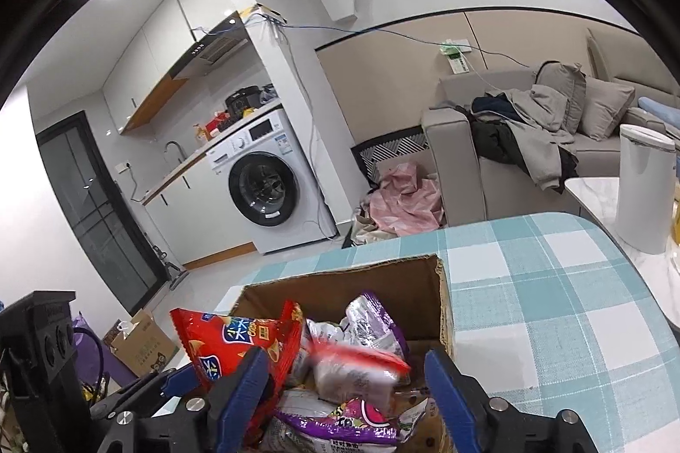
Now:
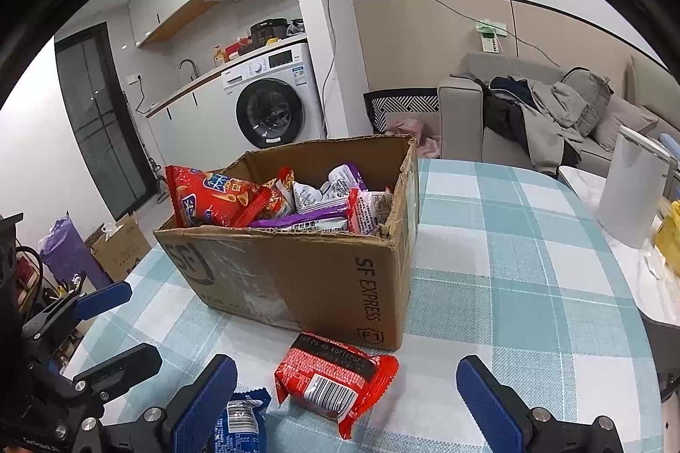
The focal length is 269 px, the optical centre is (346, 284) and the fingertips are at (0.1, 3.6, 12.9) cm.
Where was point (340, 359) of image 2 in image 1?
out of view
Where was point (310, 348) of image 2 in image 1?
out of view
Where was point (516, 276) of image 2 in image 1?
[564, 375]
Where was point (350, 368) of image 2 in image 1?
out of view
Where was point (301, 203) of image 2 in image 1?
[321, 347]
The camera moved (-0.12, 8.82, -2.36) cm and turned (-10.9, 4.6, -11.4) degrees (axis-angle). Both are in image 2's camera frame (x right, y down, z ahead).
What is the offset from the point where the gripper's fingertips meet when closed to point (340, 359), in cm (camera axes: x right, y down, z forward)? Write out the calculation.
Match in image 1: out of view, so can't triangulate
Estimated depth ≈ 16.5 cm
Right of the camera ≈ -0.4 cm
Down from the camera ≈ 4.8 cm
From the fingertips = (right, down, depth) − fingertips = (-0.4, 4.8, 16.5) − (0.1, 3.6, 12.9) = (-0.5, 1.2, 3.6) cm
Between the fingers? no
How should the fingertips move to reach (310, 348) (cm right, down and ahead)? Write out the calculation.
Match in image 1: out of view, so can't triangulate
Estimated depth ≈ 17.2 cm
Right of the camera = (x − centre x) × depth / focal length = (310 − 346) × 17.2 / 269 = -2.3 cm
Down from the camera = (y − centre y) × depth / focal length = (348 − 284) × 17.2 / 269 = 4.1 cm
From the fingertips = (right, down, depth) − fingertips = (-2.3, 4.1, 17.2) − (0.1, 3.6, 12.9) = (-2.4, 0.5, 4.3) cm
Between the fingers? no
